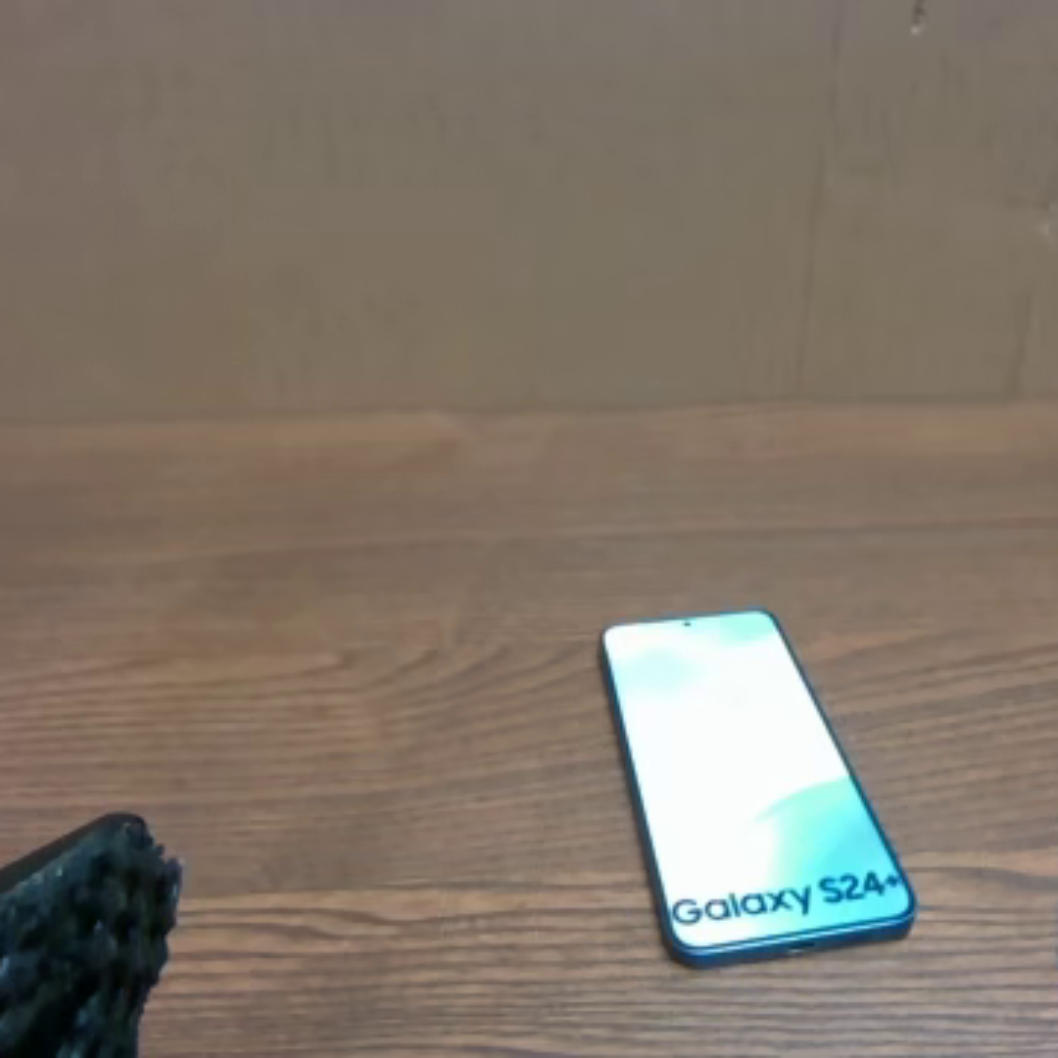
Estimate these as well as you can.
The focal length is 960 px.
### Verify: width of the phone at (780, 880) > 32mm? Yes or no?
Yes

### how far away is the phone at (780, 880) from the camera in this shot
Around 0.287m

